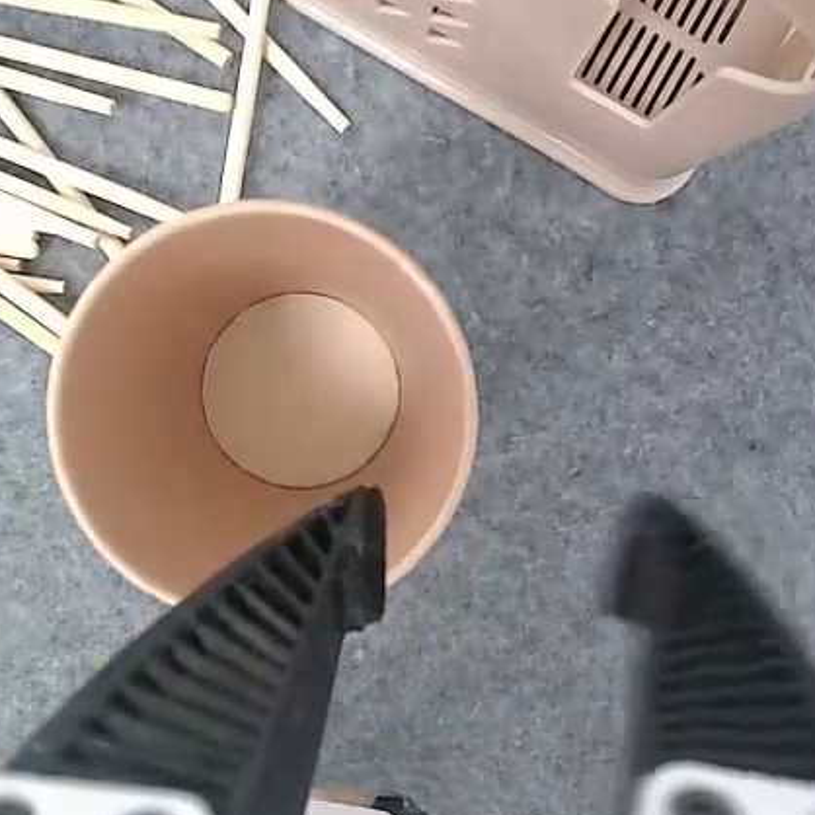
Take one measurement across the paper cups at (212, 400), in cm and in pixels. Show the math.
Actual size ≈ 8.0 cm
Opposite edges: (49, 416), (472, 376)
Size in the image = √((472 − 49)² + (416 − 376)²) = 425 px
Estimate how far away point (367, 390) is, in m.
0.258
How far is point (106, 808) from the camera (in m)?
0.072
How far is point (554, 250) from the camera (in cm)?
27.2
